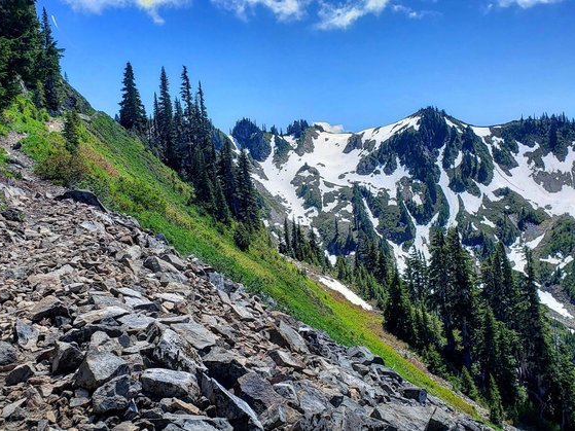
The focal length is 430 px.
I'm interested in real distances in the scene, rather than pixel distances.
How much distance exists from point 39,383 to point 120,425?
6.01 ft

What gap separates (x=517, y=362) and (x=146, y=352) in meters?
62.4

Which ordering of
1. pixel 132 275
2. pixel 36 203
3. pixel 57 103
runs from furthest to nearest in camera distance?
pixel 57 103 > pixel 36 203 > pixel 132 275

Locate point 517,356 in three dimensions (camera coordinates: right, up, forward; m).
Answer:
(32.09, -19.65, 59.97)

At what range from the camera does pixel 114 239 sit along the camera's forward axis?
15369mm

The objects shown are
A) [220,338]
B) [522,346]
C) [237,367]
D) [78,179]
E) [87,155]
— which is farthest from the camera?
[522,346]

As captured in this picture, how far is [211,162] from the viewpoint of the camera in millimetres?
74293

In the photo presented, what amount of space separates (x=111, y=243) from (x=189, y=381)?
8.59 meters

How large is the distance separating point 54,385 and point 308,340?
996 centimetres

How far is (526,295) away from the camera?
58755 mm

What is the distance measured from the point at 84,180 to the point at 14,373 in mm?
19342

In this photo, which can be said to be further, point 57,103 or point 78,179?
point 57,103

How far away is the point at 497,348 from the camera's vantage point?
52.6 metres

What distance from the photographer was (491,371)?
53.2 m

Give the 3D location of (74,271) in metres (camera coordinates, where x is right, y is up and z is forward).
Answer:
(-5.89, -1.53, 11.68)

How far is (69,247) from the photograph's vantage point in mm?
13568

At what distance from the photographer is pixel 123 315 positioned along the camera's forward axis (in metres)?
9.33

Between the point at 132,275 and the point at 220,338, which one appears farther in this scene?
the point at 132,275

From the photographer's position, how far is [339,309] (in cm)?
4835

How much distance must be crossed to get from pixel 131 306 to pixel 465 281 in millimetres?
56222

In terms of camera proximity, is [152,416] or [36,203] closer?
[152,416]

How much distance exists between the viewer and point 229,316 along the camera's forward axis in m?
13.0

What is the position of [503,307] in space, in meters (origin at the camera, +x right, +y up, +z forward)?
(34.66, -14.71, 69.07)
